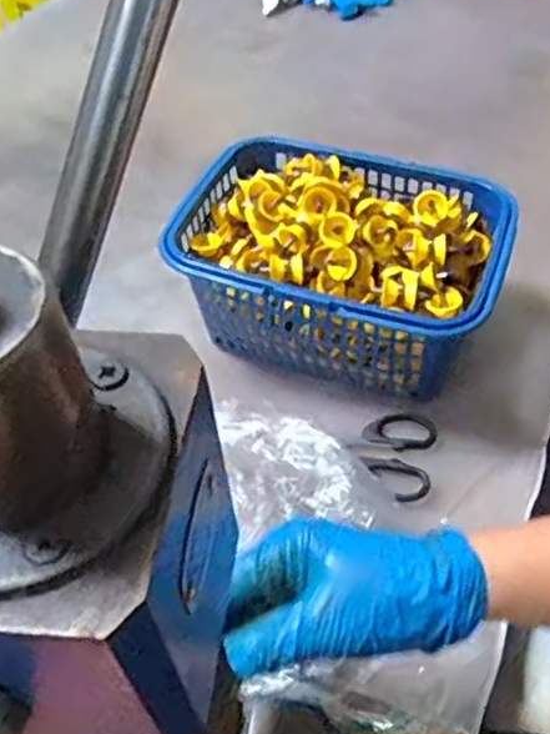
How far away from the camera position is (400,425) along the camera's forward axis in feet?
1.921

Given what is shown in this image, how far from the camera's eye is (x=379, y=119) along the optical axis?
819mm

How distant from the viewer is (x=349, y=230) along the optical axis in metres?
0.549

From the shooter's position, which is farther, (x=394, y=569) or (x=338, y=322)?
(x=338, y=322)

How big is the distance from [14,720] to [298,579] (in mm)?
205

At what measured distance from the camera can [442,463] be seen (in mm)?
558

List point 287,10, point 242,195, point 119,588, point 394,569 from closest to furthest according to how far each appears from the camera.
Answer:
point 119,588 → point 394,569 → point 242,195 → point 287,10

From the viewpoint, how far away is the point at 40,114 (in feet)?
2.949

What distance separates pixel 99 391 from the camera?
0.161m

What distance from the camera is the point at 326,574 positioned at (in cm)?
34.9

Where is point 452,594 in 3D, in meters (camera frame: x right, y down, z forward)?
(0.077, 0.098, 0.339)

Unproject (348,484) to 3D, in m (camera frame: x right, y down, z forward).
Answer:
(0.044, 0.070, 0.467)

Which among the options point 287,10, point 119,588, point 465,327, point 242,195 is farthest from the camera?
point 287,10

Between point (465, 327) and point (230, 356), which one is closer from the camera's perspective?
point (465, 327)

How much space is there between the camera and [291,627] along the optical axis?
1.127 ft

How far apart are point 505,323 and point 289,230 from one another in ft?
0.707

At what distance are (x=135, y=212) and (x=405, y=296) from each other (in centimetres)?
34.1

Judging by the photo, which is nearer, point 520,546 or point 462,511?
point 520,546

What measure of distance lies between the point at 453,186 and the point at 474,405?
0.573 feet

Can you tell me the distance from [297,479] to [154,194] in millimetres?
433

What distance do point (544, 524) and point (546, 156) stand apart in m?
0.543

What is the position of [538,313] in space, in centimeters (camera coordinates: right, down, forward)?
(23.0, -4.6, 66.8)

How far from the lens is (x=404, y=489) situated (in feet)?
1.788
